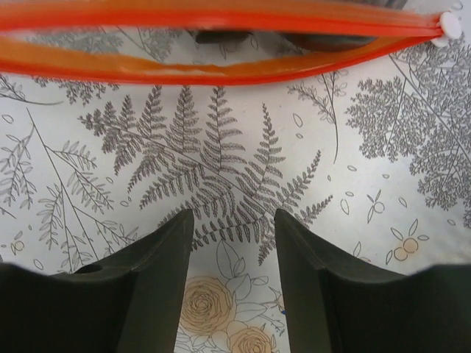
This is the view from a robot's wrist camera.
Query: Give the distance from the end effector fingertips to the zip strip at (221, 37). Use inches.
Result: 4.0
